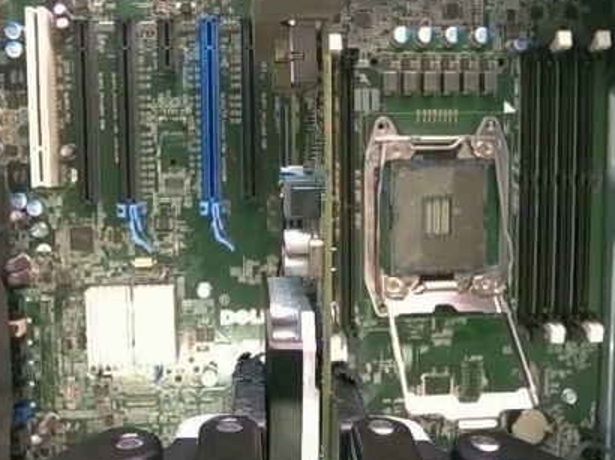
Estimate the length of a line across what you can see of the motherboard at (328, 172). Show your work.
Physical size ~ 30.6 cm
Edge pixels: (7, 175), (602, 170)
Apparent size = sqrt((602 - 7)**2 + (175 - 170)**2) = 595 px
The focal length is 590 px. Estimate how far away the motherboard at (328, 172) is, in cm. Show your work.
Depth = focal length * physical size / apparent size = 590 * 30.6 / 595 = 30.3 cm
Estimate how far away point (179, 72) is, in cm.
29.6
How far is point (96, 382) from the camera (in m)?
0.30
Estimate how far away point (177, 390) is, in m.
0.31
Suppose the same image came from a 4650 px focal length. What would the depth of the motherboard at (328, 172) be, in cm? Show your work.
Depth = focal length * physical size / apparent size = 4650 * 30.6 / 595 = 239.1 cm
